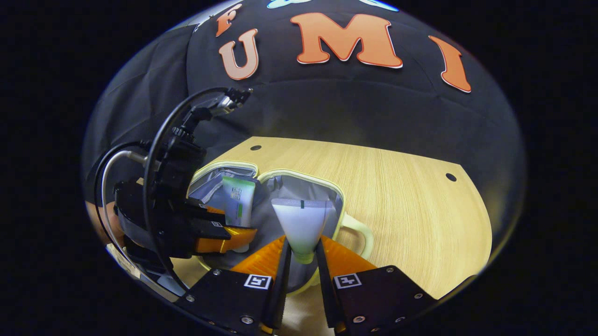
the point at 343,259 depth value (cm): 9.0
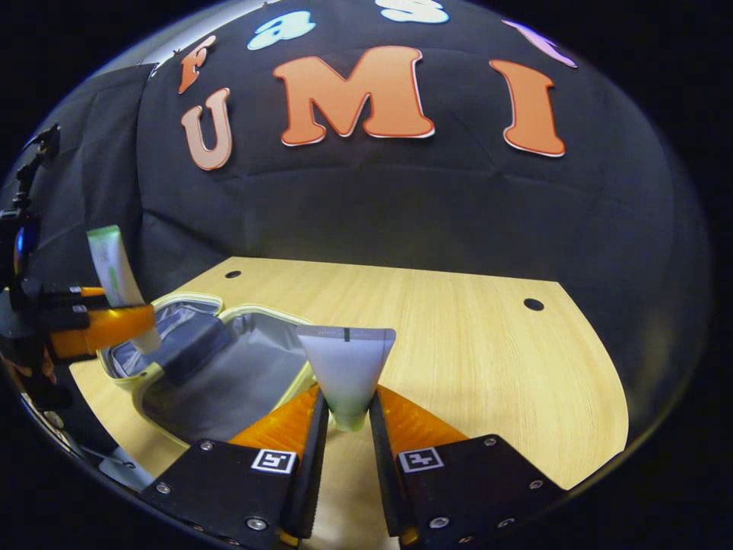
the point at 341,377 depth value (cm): 10.2
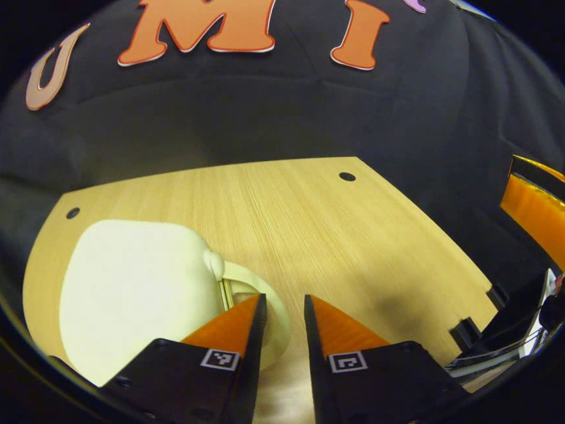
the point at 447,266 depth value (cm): 37.2
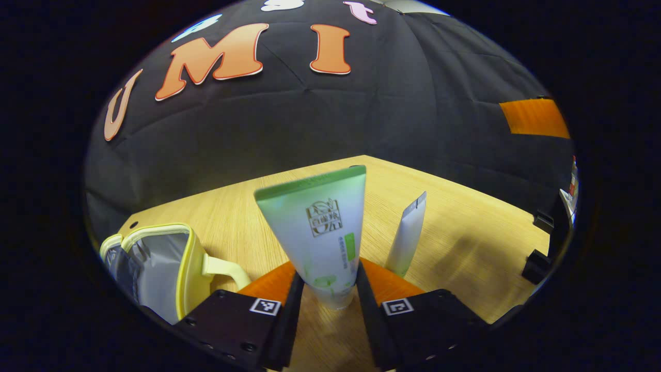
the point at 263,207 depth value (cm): 6.9
